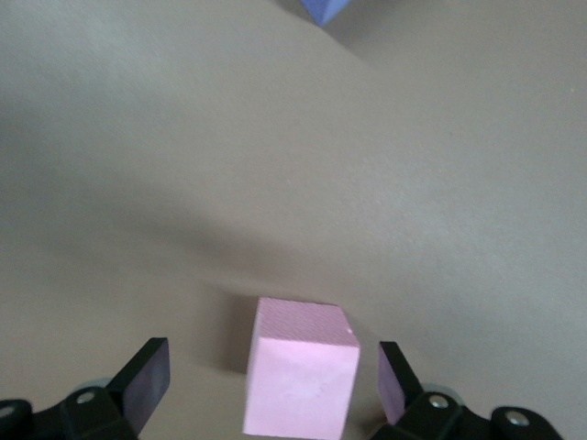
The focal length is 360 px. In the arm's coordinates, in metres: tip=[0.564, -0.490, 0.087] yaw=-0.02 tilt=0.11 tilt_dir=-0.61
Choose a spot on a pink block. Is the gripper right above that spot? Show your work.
Pink block: pixel (304, 347)
Spot straight below the gripper: (269, 291)
Error right in the picture ≈ 0.018 m
Error up in the picture ≈ -0.014 m
Picture right, in the arm's axes = (cos(yaw), sin(yaw)) = (cos(-0.02), sin(-0.02)) = (1.000, -0.020)
Picture up, in the arm's axes = (-sin(yaw), cos(yaw)) = (0.020, 1.000)
Move = error right * picture right + error up * picture up = 0.018 * (1.000, -0.020) + (-0.014) * (0.020, 1.000) = (0.018, -0.014) m
New position = tip + move = (0.564, -0.490) + (0.018, -0.014) = (0.582, -0.504) m
Length of the move = sqrt(0.018^2 + (-0.014)^2) = 0.023 m
Lined up (within 0.02 m)? 0.023 >= 0.02, so no
